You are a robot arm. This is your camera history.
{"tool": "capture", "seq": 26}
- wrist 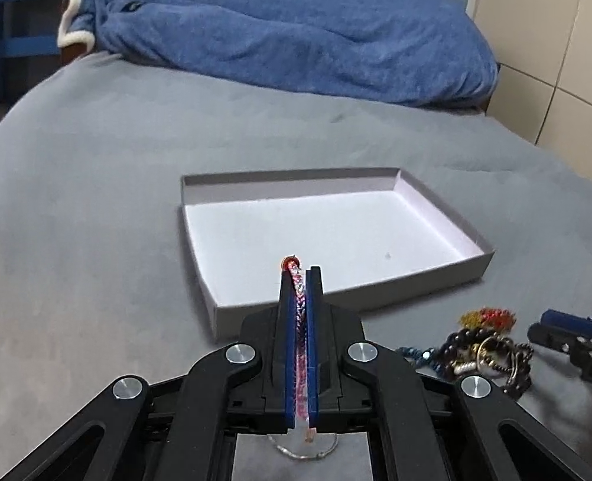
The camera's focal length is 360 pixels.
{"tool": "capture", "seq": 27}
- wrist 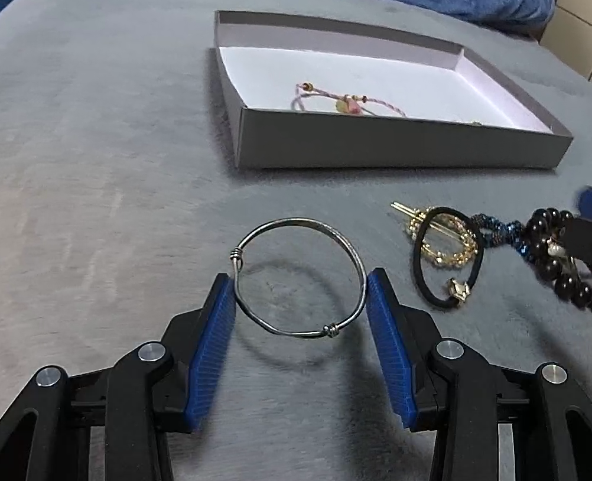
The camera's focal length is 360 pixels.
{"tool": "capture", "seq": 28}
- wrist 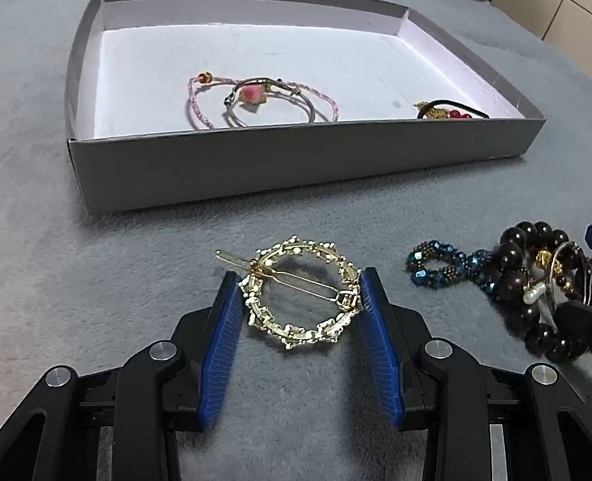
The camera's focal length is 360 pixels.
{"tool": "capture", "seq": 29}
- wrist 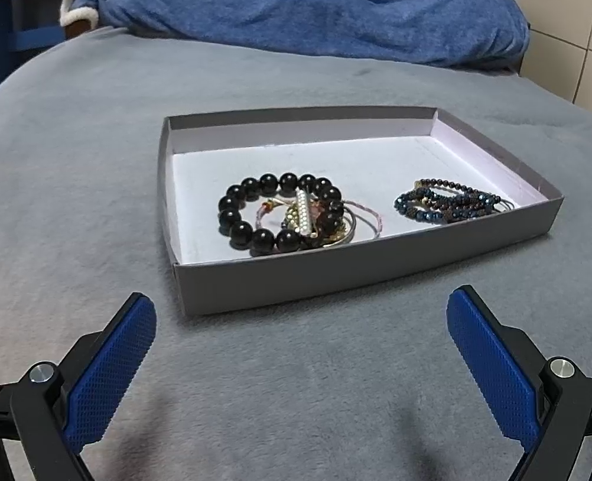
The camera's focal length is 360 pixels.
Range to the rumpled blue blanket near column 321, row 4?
The depth is 81 cm.

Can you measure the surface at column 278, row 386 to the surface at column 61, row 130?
About 35 cm.

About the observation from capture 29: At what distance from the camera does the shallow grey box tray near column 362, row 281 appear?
I'd say 20 cm.

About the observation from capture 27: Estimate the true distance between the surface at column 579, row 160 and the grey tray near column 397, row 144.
About 28 cm apart.

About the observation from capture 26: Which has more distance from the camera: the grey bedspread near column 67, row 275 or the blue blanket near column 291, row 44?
The blue blanket, by depth.

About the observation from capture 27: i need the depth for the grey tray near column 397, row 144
The grey tray near column 397, row 144 sits about 19 cm away.

